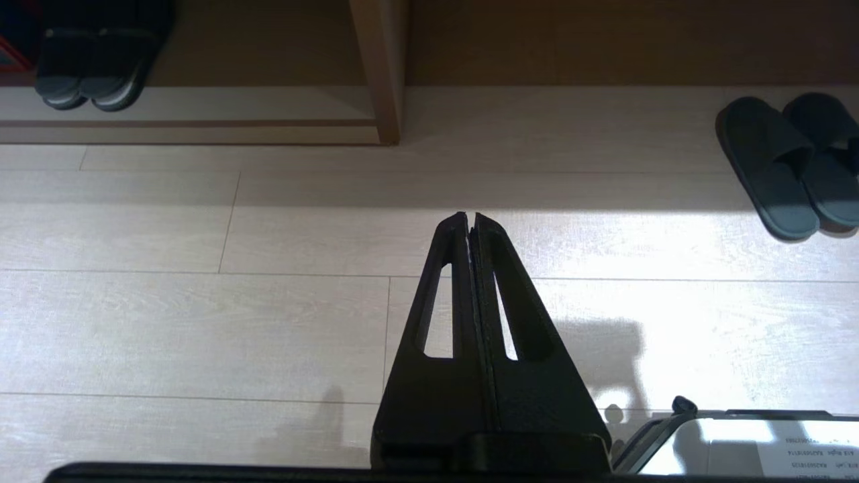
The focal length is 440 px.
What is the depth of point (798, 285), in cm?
69.0
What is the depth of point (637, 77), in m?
0.843
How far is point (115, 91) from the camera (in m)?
0.749
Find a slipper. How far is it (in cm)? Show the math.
Position in the image: (768, 149)
Edges: (740, 98), (814, 232)
Apparent span = sqrt((814 - 740)^2 + (232 - 98)^2) = 153 px
Real span ≈ 26.5 cm
Distance = focal length * real span / apparent span = 440 * 26.5 / 153 = 76.2 cm
